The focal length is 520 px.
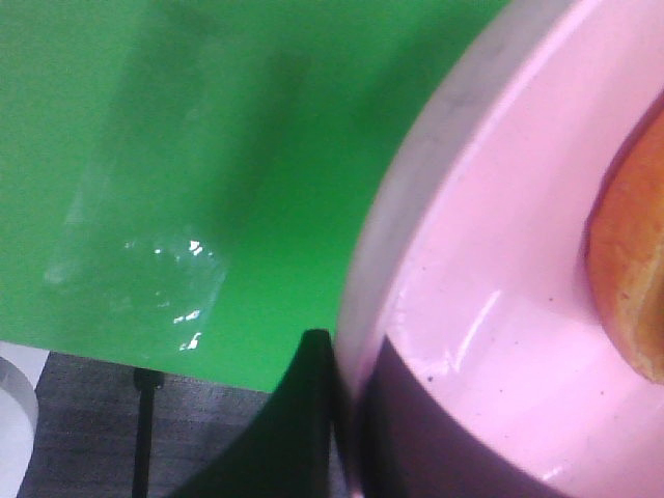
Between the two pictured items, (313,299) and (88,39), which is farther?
(313,299)

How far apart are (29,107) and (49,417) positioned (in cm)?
99.2

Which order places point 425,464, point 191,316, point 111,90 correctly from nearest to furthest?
point 425,464, point 111,90, point 191,316

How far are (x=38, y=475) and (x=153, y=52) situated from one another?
43.77 inches

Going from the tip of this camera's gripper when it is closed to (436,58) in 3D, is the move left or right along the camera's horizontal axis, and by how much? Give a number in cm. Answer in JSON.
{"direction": "right", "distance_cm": 4.1}

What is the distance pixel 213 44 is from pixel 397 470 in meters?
0.15

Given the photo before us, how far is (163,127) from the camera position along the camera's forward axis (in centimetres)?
17.5

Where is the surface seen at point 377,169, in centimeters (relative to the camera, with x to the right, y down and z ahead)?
(1.8, -2.5, 21.3)

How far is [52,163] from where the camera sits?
0.544ft

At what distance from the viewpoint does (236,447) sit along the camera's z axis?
0.07 m

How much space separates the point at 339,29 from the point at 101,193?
101 millimetres

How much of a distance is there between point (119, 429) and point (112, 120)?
1.01 metres

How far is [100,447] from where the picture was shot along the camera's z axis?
3.362 ft

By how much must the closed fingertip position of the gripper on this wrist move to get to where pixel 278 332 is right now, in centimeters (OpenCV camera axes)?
(-2.3, 1.2, 10.1)

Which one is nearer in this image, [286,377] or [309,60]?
[286,377]

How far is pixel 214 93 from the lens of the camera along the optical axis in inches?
7.00

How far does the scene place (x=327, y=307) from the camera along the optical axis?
0.23 meters

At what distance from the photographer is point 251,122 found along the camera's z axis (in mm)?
187

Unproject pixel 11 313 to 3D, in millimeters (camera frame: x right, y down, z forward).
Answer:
(-109, 28, 178)

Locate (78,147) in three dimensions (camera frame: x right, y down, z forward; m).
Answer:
(-0.081, -0.026, 0.167)

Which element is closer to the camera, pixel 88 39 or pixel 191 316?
pixel 88 39

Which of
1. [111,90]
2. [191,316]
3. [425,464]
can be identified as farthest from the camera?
[191,316]

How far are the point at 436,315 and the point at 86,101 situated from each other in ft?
0.41

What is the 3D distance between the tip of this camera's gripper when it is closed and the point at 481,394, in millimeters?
41

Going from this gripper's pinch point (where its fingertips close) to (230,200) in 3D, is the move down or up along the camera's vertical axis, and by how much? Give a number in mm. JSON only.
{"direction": "up", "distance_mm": 42}

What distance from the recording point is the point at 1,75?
0.501 feet

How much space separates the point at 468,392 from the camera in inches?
5.17
